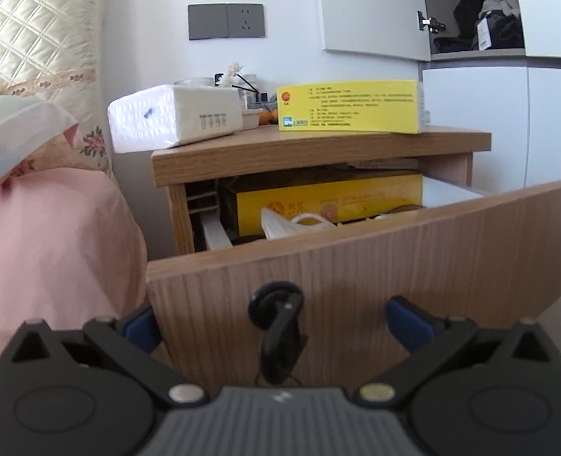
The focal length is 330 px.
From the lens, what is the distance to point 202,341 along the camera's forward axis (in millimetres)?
116

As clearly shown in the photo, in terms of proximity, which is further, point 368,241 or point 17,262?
point 17,262

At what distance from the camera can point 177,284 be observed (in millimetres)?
108

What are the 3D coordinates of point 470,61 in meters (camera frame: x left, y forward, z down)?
(-0.500, 0.665, -0.437)

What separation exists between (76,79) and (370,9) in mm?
712

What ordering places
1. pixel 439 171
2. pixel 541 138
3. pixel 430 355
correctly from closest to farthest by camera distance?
pixel 430 355 → pixel 439 171 → pixel 541 138

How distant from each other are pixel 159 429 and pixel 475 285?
17.2 centimetres

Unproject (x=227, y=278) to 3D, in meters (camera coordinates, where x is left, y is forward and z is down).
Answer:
(0.019, 0.112, 0.018)

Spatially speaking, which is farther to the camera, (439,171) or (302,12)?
(302,12)

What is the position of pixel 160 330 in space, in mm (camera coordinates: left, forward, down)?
(45, 112, 39)

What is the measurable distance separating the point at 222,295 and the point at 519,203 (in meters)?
0.175

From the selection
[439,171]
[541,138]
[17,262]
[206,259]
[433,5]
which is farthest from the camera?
[433,5]

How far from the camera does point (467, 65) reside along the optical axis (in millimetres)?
681

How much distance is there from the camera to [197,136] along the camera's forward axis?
0.977 ft

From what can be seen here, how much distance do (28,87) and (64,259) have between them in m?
0.415

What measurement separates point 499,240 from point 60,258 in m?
0.296

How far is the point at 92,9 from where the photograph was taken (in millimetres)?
421

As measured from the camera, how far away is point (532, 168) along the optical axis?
0.561m

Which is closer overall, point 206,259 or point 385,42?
point 206,259

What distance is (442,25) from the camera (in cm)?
75.5

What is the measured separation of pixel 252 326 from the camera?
0.394 feet

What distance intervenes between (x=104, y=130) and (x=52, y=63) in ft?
0.559

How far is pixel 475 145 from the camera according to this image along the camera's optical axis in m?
0.347
